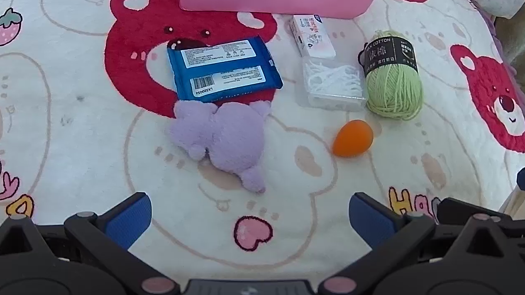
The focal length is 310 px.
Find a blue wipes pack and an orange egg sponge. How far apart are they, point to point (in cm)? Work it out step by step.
Blue wipes pack: at (221, 73), depth ~ 36.4 cm
Orange egg sponge: at (353, 138), depth ~ 34.1 cm
Gap in the image plane ~ 17.0 cm
Depth gap = 36.4 - 34.1 = 2.3 cm
Straight-line distance = sqrt(gap in the image plane**2 + depth gap**2) = sqrt(17.0**2 + 2.3**2) = 17.2 cm
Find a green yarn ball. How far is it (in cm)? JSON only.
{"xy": [394, 79], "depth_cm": 34.0}
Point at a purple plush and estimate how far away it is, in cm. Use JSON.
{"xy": [223, 137], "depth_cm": 30.8}
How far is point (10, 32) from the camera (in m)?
0.360
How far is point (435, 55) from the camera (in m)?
0.455
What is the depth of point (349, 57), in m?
0.425
